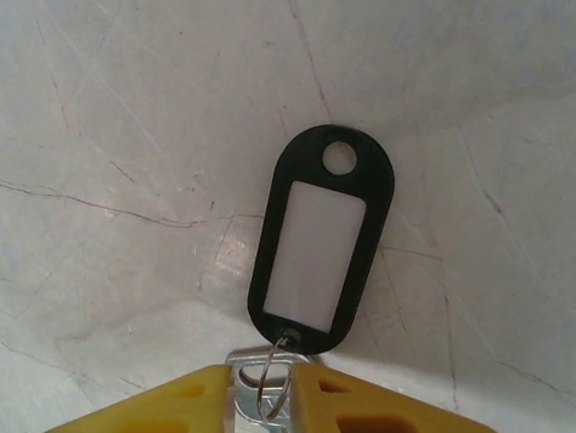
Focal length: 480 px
Find the depth of the point at x=367, y=3. A rough figure will do. Spell it out. Eight centimetres.
Find the depth of the point at x=67, y=245. A rough figure will do. Spell it out. Eleven centimetres.
Find the depth of the point at x=57, y=417. A rough figure will do. Spell it out. Fourteen centimetres.
Find the depth of the point at x=459, y=94. A rough figure will do. Spell it out. Eight centimetres.
